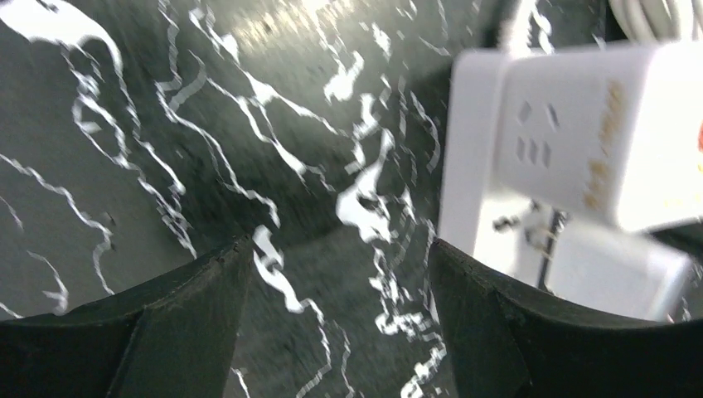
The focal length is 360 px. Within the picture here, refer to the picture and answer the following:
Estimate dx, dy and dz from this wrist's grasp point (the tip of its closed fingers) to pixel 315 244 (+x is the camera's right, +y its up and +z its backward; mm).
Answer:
(-12, -3, -28)

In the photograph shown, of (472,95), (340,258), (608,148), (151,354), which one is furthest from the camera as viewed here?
(340,258)

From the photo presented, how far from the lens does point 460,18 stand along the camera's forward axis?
0.537 feet

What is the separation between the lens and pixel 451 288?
0.391 ft

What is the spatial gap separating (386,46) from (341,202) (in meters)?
0.074

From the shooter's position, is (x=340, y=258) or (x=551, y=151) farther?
(x=340, y=258)

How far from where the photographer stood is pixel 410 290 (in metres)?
0.211

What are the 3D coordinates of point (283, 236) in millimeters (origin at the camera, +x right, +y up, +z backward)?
(-29, -16, -170)

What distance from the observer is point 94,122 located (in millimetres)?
128

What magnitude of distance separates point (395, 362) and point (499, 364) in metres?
0.160

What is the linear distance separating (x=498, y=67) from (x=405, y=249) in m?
0.102

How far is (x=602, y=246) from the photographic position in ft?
0.494

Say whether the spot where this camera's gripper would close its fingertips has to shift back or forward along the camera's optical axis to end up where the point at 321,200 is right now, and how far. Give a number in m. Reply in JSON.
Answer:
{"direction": "forward", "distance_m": 0.021}

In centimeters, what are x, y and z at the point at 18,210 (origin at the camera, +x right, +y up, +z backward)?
(-11.9, -0.3, -12.9)

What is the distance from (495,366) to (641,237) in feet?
0.344

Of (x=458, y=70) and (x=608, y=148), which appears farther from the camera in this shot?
(x=458, y=70)

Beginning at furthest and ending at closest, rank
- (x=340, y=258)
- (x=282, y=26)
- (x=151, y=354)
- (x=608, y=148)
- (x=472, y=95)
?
(x=340, y=258)
(x=472, y=95)
(x=282, y=26)
(x=608, y=148)
(x=151, y=354)

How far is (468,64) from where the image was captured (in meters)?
0.162

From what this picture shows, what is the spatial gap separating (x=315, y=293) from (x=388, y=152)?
81 mm

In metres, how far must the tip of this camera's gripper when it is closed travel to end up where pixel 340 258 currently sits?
0.038

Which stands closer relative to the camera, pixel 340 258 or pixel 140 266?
pixel 140 266

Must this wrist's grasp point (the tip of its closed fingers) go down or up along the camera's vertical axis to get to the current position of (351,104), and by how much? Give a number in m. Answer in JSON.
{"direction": "up", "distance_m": 0.061}

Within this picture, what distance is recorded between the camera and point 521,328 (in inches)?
2.87

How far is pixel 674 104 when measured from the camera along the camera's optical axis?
99mm

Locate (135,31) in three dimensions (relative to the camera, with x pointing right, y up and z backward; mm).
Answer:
(-73, 59, -123)

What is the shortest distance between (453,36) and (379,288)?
0.441ft

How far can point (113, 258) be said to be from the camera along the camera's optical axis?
0.146 m
